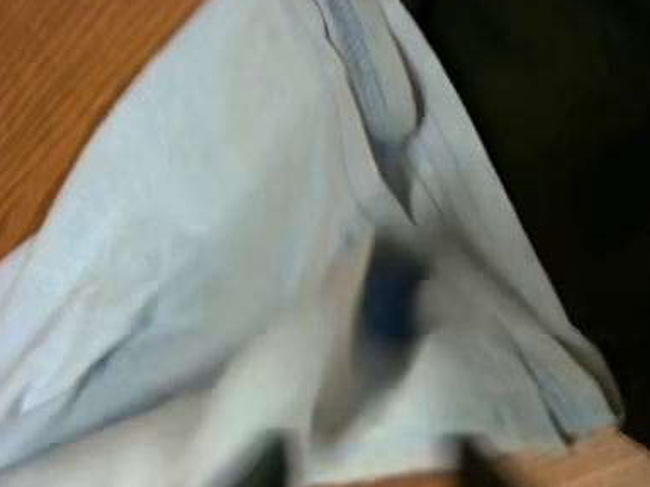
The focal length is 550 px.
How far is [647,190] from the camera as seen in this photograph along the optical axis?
0.491ft

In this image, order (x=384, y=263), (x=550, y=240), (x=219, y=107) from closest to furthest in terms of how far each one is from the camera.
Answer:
(x=550, y=240), (x=384, y=263), (x=219, y=107)

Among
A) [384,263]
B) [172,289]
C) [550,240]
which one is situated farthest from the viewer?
[172,289]

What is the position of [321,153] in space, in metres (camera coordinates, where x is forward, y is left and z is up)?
(0.196, 0.001, 0.032)

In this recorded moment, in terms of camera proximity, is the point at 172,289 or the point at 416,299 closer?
the point at 416,299

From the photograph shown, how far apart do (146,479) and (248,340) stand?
0.094 meters

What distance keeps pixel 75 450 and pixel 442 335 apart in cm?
20.7

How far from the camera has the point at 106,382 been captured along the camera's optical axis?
266 mm

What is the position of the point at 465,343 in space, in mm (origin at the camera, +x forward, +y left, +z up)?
(177, -47, -33)

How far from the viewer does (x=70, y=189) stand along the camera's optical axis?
0.789 feet

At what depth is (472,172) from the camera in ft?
0.563

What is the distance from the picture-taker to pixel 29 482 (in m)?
0.296

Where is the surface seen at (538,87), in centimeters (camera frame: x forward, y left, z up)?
(15.7, -6.3, 4.6)

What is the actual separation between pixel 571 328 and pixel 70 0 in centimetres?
22.9

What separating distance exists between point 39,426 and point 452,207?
0.236 meters

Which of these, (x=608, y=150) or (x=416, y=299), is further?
(x=416, y=299)

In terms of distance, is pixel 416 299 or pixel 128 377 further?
pixel 128 377

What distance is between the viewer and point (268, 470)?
0.081 meters

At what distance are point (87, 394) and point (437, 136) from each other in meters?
0.207

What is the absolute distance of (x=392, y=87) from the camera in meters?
0.175

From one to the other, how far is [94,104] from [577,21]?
19.1 cm

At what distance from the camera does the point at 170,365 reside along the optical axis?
9.92 inches

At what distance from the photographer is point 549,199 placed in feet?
0.535
